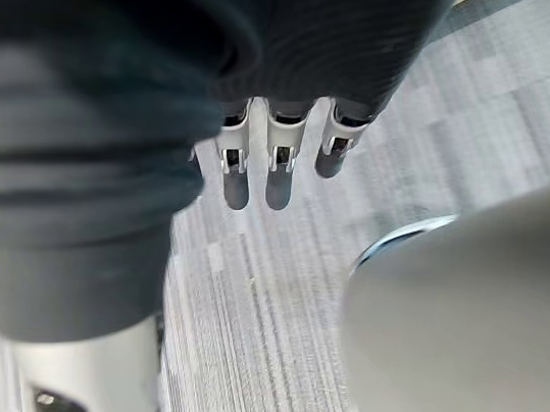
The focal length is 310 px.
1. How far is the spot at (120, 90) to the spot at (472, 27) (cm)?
68.8
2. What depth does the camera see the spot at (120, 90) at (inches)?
1.7
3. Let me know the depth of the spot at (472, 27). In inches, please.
21.9
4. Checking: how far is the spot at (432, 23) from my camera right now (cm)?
6.9
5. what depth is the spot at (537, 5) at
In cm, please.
51.7
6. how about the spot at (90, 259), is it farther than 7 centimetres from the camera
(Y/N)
N
